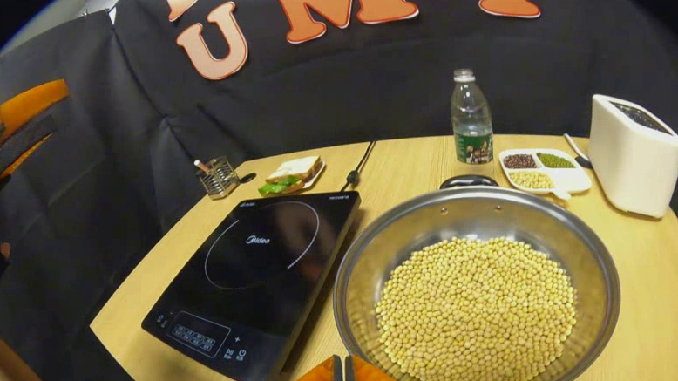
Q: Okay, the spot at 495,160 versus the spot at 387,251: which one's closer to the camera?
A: The closer one is the spot at 387,251.
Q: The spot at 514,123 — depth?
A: Somewhere near 0.608 metres.
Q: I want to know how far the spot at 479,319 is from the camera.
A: The camera is 0.196 metres from the spot at 479,319.
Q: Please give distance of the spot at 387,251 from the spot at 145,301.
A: Best guess: 0.455 metres.
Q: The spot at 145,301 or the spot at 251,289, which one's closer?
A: The closer one is the spot at 251,289.
